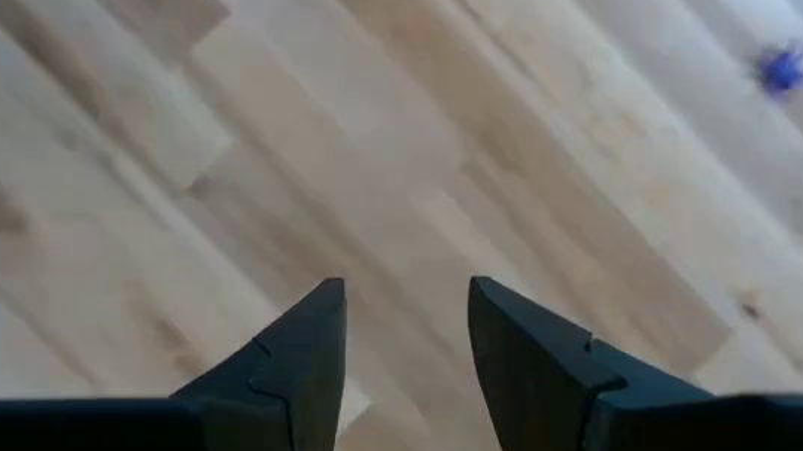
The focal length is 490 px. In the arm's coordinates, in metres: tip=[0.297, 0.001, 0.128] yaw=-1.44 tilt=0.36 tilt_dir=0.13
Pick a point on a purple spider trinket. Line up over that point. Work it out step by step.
Purple spider trinket: at (784, 78)
Spot straight below the gripper: (388, 252)
Gap right in the image ≈ 0.215 m
Gap up in the image ≈ 0.093 m
Image right, in the arm's axes = (cos(yaw), sin(yaw)) = (cos(-1.44), sin(-1.44)) = (0.130, -0.991)
Image up, in the arm's axes = (-sin(yaw), cos(yaw)) = (0.991, 0.130)
Move = gap right · image right + gap up · image up = 0.215 · (0.130, -0.991) + 0.093 · (0.991, 0.130) = (0.120, -0.201) m
Target = tip + move = (0.297, 0.001) + (0.120, -0.201) = (0.417, -0.200) m
Length of the move = √(0.120² + (-0.201)²) = 0.234 m
Lined up before the move (within 0.02 m)? 0.234 ≥ 0.02, so no
